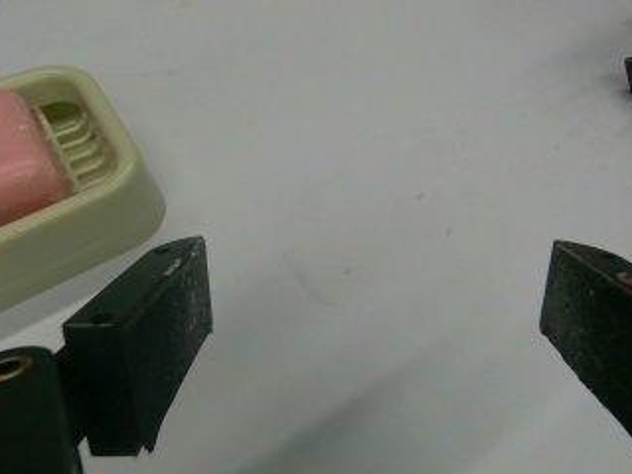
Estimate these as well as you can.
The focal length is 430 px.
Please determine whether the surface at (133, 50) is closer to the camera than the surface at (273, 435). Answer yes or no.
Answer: No
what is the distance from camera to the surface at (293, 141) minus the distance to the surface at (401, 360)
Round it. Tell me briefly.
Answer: Around 6 centimetres deeper.
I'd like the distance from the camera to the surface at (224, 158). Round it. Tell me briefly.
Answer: Somewhere near 21 centimetres.
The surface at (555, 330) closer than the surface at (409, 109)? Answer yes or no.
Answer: Yes
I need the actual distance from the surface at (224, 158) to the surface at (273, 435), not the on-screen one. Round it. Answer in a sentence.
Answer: It's about 13 centimetres.
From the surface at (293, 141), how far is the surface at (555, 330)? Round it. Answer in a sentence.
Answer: The distance is about 16 centimetres.
